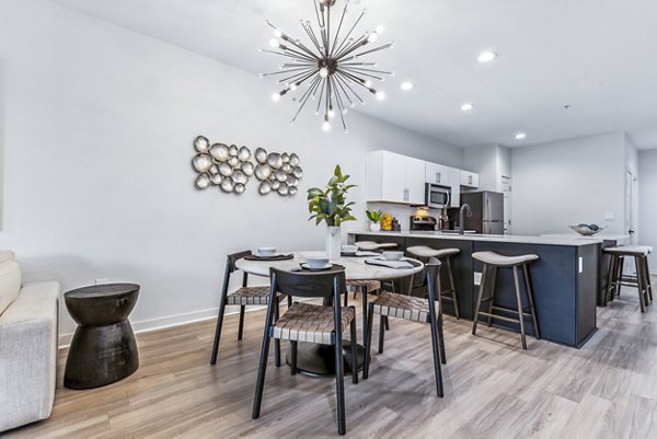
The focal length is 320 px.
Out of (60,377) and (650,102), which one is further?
(650,102)

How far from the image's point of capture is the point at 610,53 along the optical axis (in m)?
3.04

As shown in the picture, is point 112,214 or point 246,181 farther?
point 246,181

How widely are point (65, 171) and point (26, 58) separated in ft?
2.75

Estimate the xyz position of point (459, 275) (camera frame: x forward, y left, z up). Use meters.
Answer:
(3.41, -1.39, -0.59)

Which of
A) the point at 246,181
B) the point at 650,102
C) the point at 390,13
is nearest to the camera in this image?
the point at 390,13

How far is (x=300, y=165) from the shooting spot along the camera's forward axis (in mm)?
4000

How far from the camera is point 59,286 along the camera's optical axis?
2.34 meters

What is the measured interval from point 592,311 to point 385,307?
2.38 m

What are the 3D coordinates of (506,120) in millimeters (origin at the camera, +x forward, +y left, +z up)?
(5047, -2791, 1546)

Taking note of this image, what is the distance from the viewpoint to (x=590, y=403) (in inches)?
71.4

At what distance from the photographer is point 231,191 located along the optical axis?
3.39m

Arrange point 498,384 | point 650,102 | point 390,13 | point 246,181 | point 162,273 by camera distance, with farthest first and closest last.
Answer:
point 650,102 > point 246,181 > point 162,273 > point 390,13 > point 498,384

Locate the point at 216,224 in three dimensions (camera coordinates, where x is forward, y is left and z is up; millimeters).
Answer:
(3312, 1155, -56)

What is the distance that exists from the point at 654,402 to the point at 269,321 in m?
2.21

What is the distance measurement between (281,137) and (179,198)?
1.39 metres

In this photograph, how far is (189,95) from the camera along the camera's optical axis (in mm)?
3129

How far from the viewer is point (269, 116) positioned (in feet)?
12.2

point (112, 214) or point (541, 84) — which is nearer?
point (112, 214)

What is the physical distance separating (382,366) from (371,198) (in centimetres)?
286

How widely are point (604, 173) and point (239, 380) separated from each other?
6.71 metres

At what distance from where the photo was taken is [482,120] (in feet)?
16.6

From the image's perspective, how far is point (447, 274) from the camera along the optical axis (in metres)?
3.53
